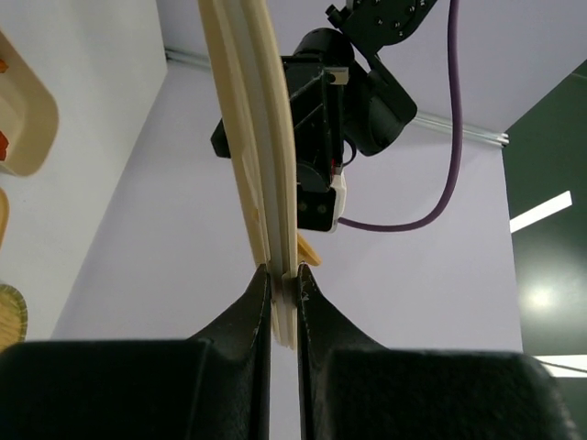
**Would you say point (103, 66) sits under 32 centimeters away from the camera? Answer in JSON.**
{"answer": false}

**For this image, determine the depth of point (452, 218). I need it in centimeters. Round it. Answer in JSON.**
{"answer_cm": 85}

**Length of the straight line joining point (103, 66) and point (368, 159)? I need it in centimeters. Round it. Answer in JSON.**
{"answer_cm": 58}

